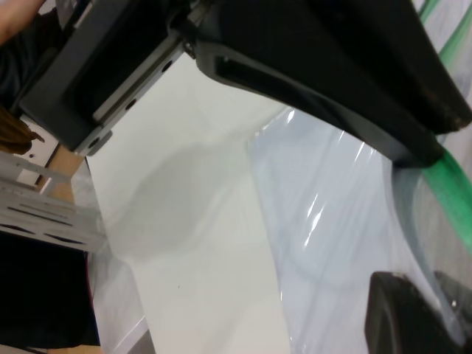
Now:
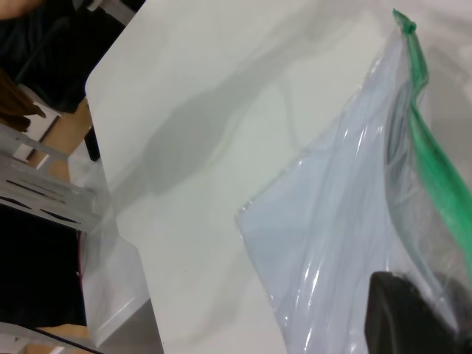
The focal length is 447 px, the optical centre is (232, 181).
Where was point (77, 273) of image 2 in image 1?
[88, 294]
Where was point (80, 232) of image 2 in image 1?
[87, 253]
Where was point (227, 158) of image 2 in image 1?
[214, 163]
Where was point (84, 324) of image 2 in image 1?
[97, 344]
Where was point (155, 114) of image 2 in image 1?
[141, 125]
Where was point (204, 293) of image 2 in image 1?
[200, 307]
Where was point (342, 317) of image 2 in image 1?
[343, 321]
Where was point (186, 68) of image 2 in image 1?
[168, 75]
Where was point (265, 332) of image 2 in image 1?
[264, 343]
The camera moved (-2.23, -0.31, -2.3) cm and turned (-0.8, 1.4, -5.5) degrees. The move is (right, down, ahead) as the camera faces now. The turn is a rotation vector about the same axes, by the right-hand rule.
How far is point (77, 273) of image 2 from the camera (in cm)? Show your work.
In image 1: (88, 294)
Lens distortion: small
Corrected for the turn = (88, 294) rotated by (0.8, -1.4, 5.5) degrees = (66, 273)
Shift in x = 66 - 77 = -11 px
Pixels from centre = 66 - 232 = -166 px
Depth = (focal length · move right - pixels from centre · move ahead) / shift = (447 · (-2.23) - (-166) · (-2.3)) / (-11) = (-996.81 - 381.8) / (-11) = -1378.61 / (-11) = 125.3 cm
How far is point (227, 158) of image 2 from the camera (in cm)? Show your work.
In image 1: (214, 163)
Lens distortion: small
Corrected for the turn = (214, 163) rotated by (0.8, -1.4, 5.5) degrees = (205, 155)
Shift in x = 205 - 227 = -22 px
Pixels from centre = 205 - 232 = -27 px
Depth = (focal length · move right - pixels from centre · move ahead) / shift = (447 · (-2.23) - (-27) · (-2.3)) / (-22) = (-996.81 - 62.1) / (-22) = -1058.91 / (-22) = 48.1 cm
